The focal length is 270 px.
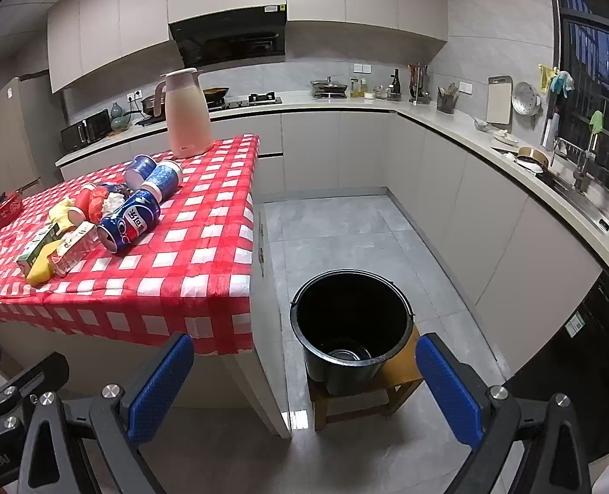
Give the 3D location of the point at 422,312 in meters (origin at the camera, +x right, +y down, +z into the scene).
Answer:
(0.630, 0.344, 1.285)

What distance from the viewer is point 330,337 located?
67.9 centimetres

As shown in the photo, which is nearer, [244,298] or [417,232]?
[244,298]

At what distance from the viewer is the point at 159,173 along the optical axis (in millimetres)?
452

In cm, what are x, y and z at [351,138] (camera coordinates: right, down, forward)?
(35.9, -83.5, 190.6)

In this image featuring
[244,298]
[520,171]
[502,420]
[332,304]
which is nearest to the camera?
[502,420]

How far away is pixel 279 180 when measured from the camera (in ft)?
6.790

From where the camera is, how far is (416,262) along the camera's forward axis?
158.6 cm

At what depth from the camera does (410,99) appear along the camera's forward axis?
213.4 centimetres

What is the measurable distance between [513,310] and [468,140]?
2.708ft

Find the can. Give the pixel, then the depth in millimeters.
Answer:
(129, 222), 341 millimeters

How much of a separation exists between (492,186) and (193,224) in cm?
119.0

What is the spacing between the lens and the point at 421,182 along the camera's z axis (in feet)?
5.264

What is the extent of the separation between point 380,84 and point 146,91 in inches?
85.72

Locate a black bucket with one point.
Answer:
(351,327)

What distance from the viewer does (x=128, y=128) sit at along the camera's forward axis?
185.3 centimetres

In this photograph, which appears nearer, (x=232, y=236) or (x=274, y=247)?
(x=232, y=236)

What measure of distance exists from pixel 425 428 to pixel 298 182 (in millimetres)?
1878

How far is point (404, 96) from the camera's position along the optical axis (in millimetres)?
2147
